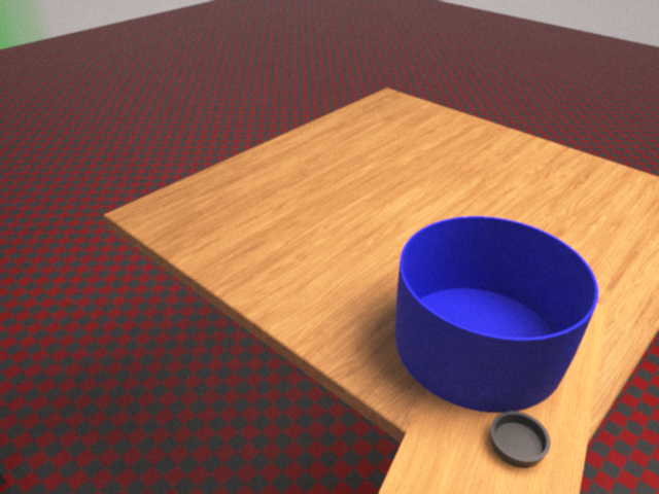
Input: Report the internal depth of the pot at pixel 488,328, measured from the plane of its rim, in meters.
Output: 0.13m
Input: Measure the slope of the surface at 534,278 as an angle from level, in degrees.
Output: 88°
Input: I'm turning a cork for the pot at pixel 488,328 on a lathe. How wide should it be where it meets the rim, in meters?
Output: 0.24m
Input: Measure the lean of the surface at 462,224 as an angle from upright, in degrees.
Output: 0°
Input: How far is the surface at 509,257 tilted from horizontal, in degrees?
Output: 88°
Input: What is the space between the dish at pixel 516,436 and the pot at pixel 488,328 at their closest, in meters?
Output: 0.01m
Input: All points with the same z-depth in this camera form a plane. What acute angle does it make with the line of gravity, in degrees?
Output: 37°
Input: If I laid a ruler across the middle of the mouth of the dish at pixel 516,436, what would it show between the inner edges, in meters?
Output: 0.06m
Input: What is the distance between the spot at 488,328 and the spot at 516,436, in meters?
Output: 0.18m
